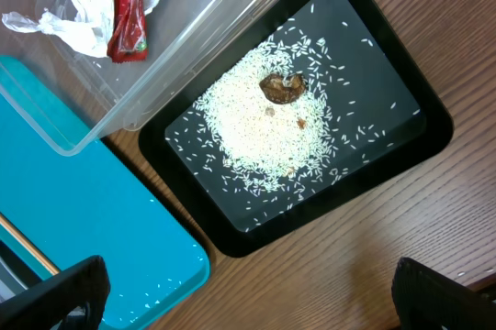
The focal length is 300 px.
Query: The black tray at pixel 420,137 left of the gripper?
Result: no
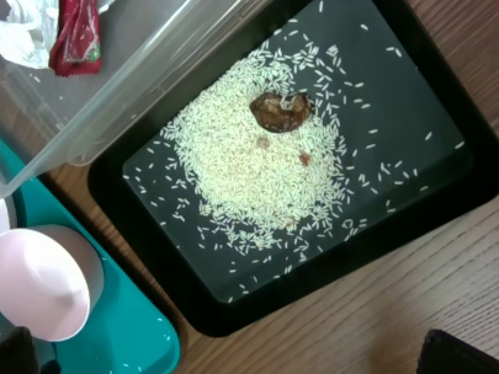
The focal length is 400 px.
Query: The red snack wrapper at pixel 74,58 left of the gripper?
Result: yes
